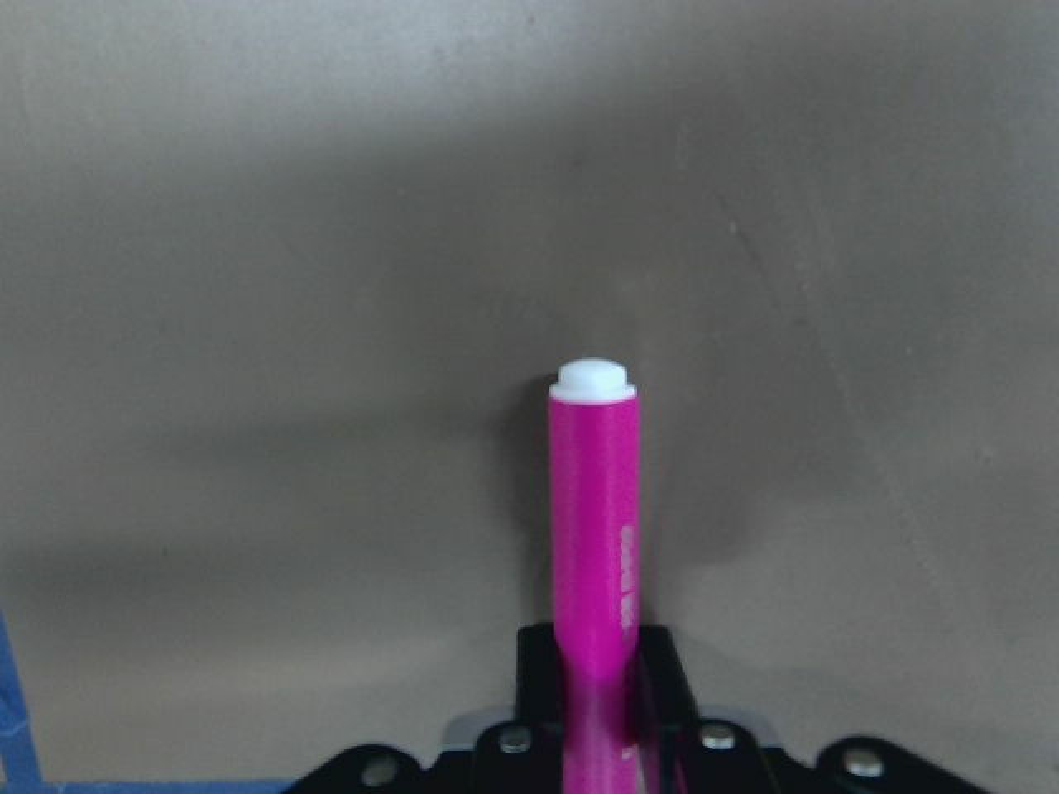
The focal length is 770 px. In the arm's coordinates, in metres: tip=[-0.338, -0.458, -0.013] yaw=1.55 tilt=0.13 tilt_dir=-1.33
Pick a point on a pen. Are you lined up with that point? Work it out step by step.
Pen: pixel (593, 404)
Where the gripper would land: (593, 675)
Error right in the picture ~ 0.002 m
Error up in the picture ~ 0.061 m
Picture right, in the arm's axes = (cos(yaw), sin(yaw)) = (cos(1.55), sin(1.55)) = (0.021, 1.000)
Picture up, in the arm's axes = (-sin(yaw), cos(yaw)) = (-1.000, 0.021)
Move = error right * picture right + error up * picture up = 0.002 * (0.021, 1.000) + 0.061 * (-1.000, 0.021) = (-0.061, 0.003) m
New position = tip + move = (-0.338, -0.458) + (-0.061, 0.003) = (-0.399, -0.455) m
Length of the move = sqrt((-0.061)**2 + 0.003**2) = 0.061 m
Lined up (within 0.02 m)? 0.061 >= 0.02, so no
